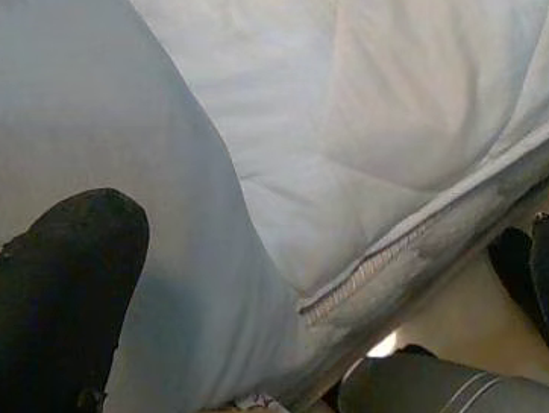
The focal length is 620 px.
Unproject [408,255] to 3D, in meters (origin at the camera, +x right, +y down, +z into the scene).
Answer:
(0.084, 0.031, 0.388)

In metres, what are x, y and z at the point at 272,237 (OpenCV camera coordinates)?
(-0.001, 0.016, 0.308)

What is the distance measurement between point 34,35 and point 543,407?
0.272 meters

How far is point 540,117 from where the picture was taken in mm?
349

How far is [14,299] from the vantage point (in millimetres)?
69

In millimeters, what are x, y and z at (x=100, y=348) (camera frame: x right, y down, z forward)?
(-24, 19, 86)

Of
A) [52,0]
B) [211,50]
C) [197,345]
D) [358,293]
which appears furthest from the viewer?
[358,293]

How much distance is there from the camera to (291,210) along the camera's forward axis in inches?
12.16

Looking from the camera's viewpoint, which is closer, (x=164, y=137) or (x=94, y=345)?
(x=94, y=345)

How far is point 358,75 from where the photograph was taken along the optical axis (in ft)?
1.017

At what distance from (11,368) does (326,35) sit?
0.272 m

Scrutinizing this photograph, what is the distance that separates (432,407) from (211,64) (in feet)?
0.718

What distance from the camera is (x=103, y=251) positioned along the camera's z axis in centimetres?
8.8

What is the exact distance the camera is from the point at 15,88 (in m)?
0.149

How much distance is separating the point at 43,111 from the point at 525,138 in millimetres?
287

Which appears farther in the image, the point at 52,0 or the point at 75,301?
the point at 52,0

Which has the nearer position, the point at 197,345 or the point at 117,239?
the point at 117,239

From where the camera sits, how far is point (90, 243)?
85mm

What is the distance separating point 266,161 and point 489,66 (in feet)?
0.432

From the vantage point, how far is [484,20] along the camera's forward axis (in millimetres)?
320

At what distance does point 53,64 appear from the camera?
160 millimetres

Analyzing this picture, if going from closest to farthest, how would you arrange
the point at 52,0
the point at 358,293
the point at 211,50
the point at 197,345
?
the point at 52,0 < the point at 197,345 < the point at 211,50 < the point at 358,293

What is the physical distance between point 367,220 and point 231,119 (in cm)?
8.9
